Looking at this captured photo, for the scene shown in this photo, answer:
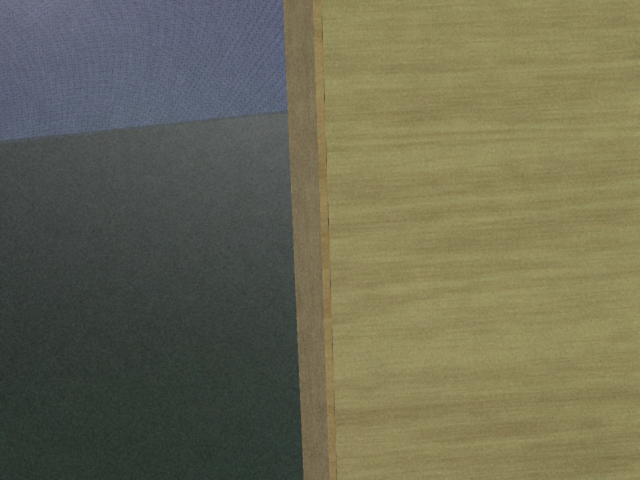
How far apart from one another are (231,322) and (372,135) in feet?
2.49

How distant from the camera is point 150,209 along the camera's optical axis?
111.9 centimetres

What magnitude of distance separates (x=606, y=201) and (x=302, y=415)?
1.074 feet

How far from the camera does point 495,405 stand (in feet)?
1.71

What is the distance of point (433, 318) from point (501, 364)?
0.05 metres

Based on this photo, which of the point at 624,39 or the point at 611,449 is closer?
the point at 624,39

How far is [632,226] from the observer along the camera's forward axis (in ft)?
1.64

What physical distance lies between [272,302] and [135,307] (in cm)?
17.6

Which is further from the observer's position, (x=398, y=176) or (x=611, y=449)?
(x=611, y=449)

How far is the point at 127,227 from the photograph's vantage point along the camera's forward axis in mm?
1113

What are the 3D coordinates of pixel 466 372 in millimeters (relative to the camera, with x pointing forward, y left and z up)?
(512, -78, -71)

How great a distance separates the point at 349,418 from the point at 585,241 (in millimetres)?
155

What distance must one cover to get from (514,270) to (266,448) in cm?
83.1

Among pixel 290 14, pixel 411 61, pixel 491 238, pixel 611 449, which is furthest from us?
pixel 290 14

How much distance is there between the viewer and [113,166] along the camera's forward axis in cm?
108.8

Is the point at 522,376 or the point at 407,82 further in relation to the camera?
the point at 522,376

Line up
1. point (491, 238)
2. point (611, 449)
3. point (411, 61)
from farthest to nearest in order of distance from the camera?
point (611, 449)
point (491, 238)
point (411, 61)

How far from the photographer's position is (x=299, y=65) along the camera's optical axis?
55.4 cm

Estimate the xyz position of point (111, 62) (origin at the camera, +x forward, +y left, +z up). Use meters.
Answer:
(3.882, 0.844, 0.718)

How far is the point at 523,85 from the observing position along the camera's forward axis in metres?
0.47

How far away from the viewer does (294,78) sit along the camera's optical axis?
1.965 feet

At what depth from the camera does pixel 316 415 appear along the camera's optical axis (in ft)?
1.94

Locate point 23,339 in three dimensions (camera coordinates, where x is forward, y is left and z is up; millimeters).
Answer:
(1095, 339, -114)
